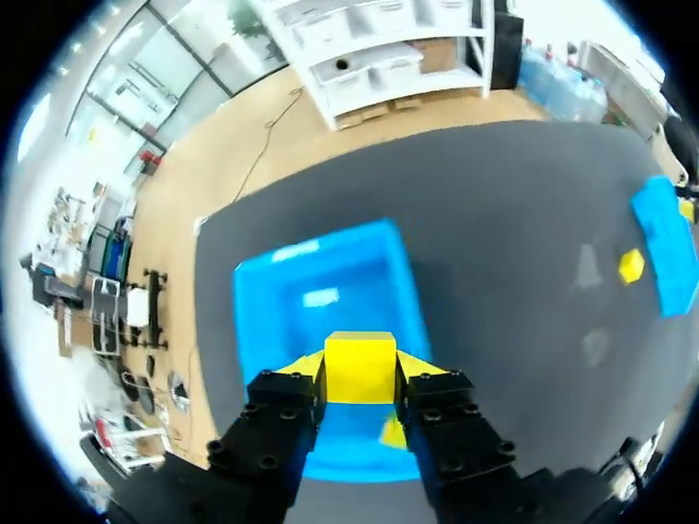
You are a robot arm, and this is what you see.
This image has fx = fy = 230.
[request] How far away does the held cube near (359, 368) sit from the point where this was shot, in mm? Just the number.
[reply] 108
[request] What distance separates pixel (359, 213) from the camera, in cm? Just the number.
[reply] 27.3
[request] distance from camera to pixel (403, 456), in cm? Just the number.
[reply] 18.0
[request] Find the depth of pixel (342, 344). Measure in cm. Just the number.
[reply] 11.1
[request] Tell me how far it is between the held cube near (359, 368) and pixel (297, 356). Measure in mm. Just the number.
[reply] 170
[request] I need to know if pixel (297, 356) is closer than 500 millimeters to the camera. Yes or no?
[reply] yes
